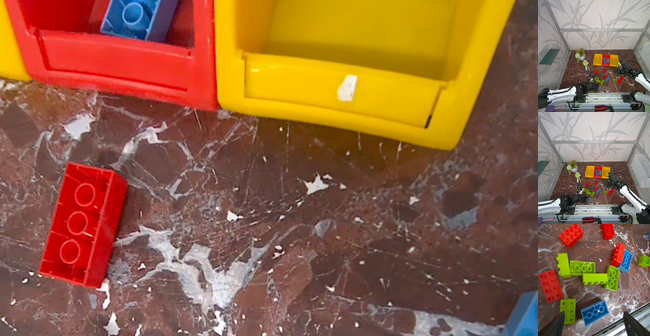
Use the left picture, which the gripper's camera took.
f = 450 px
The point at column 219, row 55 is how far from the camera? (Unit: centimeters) ~23.4cm.
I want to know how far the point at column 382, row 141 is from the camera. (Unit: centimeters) ~26.4cm.
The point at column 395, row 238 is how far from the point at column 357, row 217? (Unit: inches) ~0.9in.
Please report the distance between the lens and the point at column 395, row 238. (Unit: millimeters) ~247mm.
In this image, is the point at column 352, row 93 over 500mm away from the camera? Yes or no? No.
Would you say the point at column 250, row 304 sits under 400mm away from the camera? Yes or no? Yes.
